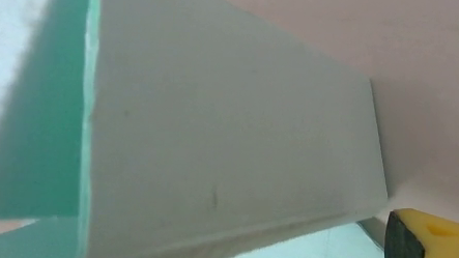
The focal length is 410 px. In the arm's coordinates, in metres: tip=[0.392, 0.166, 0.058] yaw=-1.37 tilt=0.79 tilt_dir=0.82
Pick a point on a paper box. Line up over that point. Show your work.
Paper box: at (166, 136)
Spot straight below the gripper: (360, 204)
Gap right in the picture ≈ 0.007 m (as if seen from straight overhead; perspective puts the point's pixel left of the landing spot)
Gap up in the picture ≈ 0.020 m
Picture right, in the arm's axes = (cos(yaw), sin(yaw)) = (cos(-1.37), sin(-1.37)) = (0.199, -0.980)
Picture up, in the arm's axes = (-sin(yaw), cos(yaw)) = (0.980, 0.199)
Move = gap right × picture right + gap up × picture up = 0.007 × (0.199, -0.980) + 0.020 × (0.980, 0.199) = (0.021, -0.003) m
Target = tip + move = (0.392, 0.166) + (0.021, -0.003) = (0.413, 0.163) m
Length of the move = √(0.021² + (-0.003)²) = 0.021 m
Lined up to begin with (within 0.02 m)? 0.021 ≥ 0.02, so no
